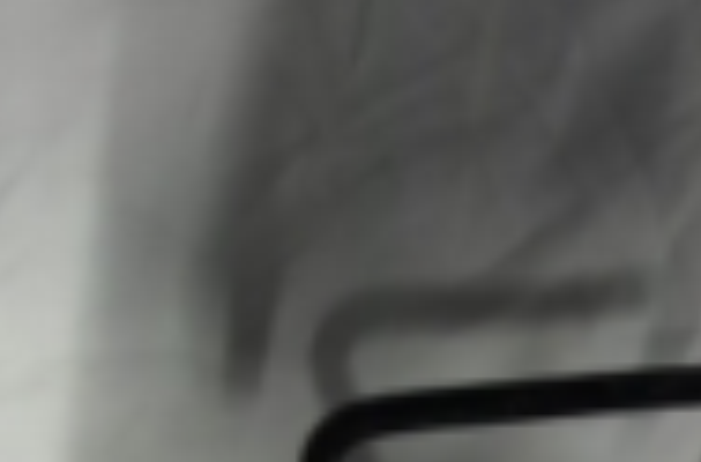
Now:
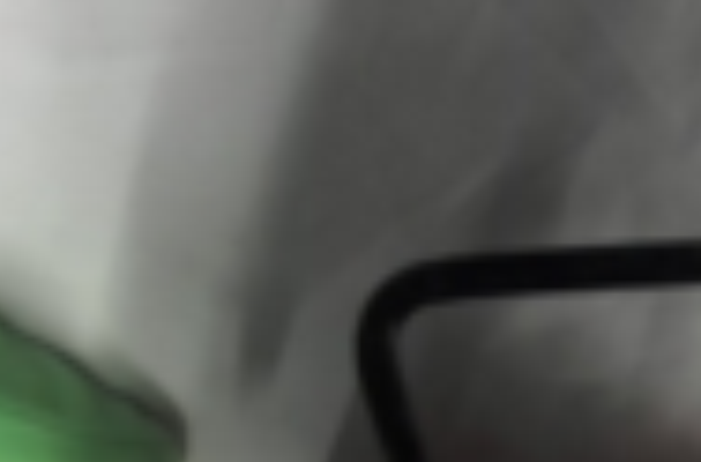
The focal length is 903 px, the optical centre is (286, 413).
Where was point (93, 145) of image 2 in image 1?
out of view
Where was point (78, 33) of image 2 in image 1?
out of view
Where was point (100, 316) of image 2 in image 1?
out of view
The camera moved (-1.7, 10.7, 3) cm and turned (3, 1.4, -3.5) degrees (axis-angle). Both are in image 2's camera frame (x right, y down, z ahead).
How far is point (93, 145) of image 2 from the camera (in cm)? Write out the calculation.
Match in image 1: out of view, so can't triangulate
Estimated depth ≈ 18.7 cm
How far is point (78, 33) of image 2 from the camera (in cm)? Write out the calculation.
Match in image 1: out of view, so can't triangulate
Estimated depth ≈ 18.0 cm
